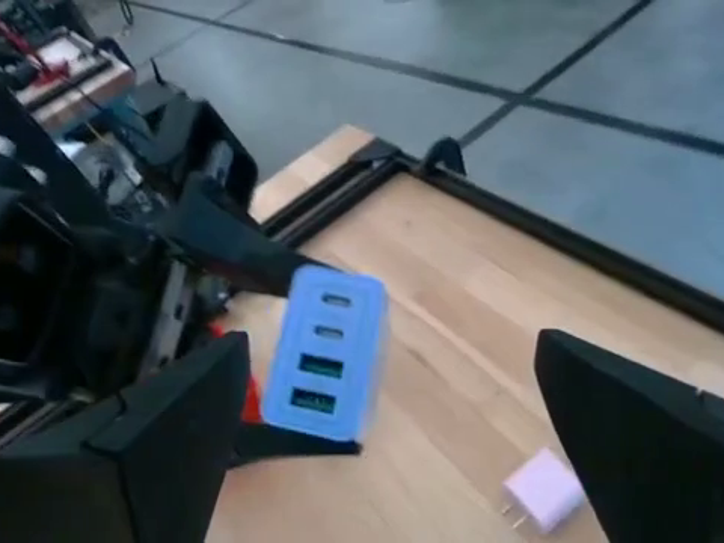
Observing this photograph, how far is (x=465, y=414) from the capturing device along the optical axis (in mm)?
445

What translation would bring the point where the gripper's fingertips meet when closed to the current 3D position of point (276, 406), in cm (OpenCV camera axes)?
(-3.2, 1.9, 2.6)

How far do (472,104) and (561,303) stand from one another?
2055 millimetres

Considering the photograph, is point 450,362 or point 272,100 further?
point 272,100

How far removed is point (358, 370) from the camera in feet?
0.453

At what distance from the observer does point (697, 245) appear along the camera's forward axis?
1.459m

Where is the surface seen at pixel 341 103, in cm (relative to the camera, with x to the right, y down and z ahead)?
(-11.7, -95.3, 276.9)

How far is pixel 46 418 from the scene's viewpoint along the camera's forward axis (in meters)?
0.582

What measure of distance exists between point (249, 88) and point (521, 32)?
1774mm

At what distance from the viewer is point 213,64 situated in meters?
3.904

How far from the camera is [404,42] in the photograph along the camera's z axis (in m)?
3.060

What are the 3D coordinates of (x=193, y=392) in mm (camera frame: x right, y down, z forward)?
(-27, 20, 78)

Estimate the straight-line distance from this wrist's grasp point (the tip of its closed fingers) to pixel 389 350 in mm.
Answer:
412

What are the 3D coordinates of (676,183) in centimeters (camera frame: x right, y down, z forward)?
(105.0, -29.5, 164.5)

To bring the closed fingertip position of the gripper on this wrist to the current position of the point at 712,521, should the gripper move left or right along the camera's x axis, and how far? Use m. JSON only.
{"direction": "right", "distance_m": 0.036}

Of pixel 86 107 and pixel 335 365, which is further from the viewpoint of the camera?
pixel 86 107

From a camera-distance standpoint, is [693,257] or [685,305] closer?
[685,305]

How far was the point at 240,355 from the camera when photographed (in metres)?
0.101

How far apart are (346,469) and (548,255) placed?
30.6 cm

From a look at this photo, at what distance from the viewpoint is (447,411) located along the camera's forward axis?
0.451 metres

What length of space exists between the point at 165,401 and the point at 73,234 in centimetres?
12.7

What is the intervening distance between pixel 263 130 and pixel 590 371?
2963mm

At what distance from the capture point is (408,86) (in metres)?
2.665

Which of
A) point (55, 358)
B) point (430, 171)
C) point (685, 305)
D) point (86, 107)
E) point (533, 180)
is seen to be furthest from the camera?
point (533, 180)

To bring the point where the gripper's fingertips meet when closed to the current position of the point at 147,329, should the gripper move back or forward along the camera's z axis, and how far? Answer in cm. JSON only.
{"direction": "forward", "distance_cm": 7.1}

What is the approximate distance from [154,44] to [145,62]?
370 mm

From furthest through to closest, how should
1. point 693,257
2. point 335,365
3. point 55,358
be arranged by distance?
point 693,257 → point 55,358 → point 335,365
